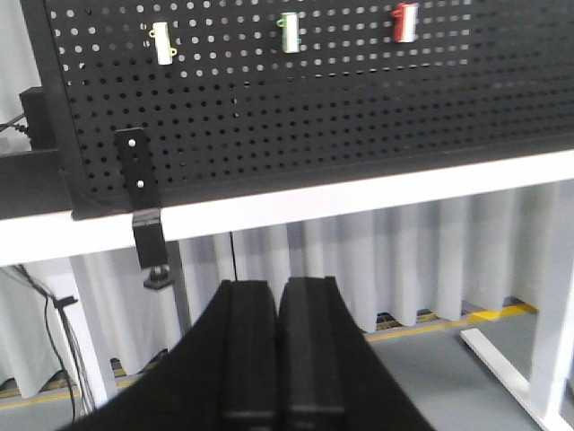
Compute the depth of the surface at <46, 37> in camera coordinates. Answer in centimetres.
42.7 centimetres

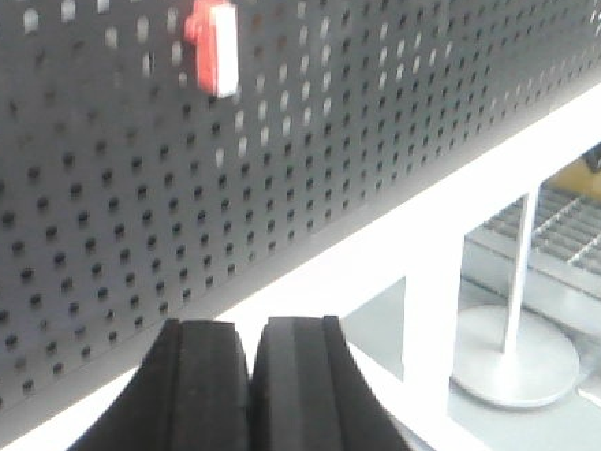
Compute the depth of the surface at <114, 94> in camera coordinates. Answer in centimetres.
29.9 centimetres

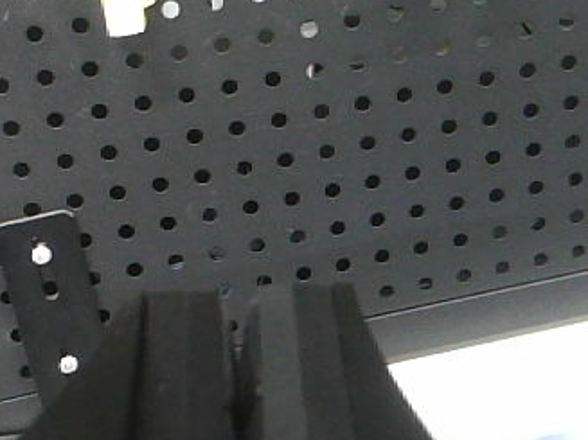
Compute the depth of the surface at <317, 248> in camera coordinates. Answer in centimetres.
35.4 centimetres

